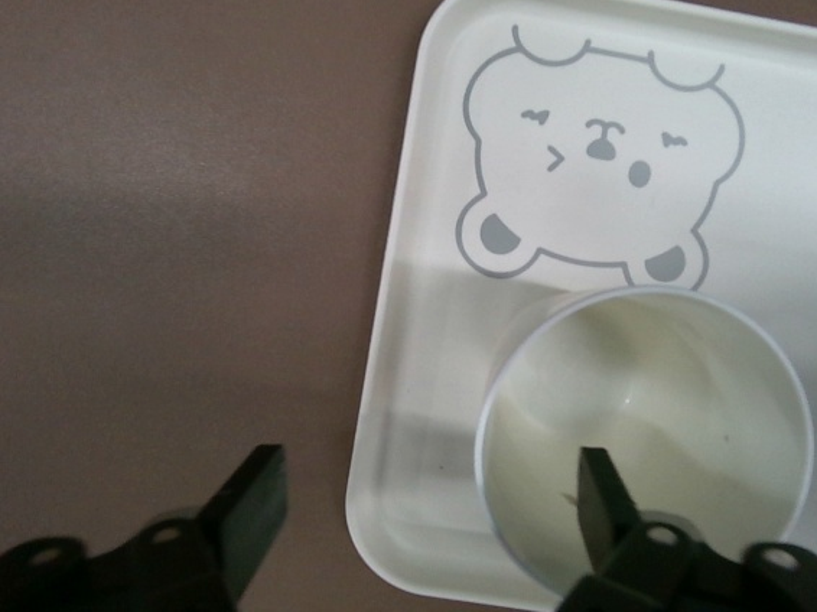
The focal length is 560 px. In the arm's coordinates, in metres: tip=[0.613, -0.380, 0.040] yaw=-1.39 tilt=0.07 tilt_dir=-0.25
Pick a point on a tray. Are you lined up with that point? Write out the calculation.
Tray: at (433, 136)
Where the gripper would land: (435, 436)
Gap right in the picture ≈ 0.002 m
Gap up in the picture ≈ 0.110 m
Picture right, in the arm's axes = (cos(yaw), sin(yaw)) = (cos(-1.39), sin(-1.39)) = (0.180, -0.984)
Picture up, in the arm's axes = (-sin(yaw), cos(yaw)) = (0.984, 0.180)
Move = gap right · picture right + gap up · picture up = 0.002 · (0.180, -0.984) + 0.110 · (0.984, 0.180) = (0.109, 0.018) m
Target = tip + move = (0.613, -0.380) + (0.109, 0.018) = (0.722, -0.362) m
Distance to move = √(0.109² + 0.018²) = 0.110 m
Lined up (within 0.02 m)? 0.110 ≥ 0.02, so no
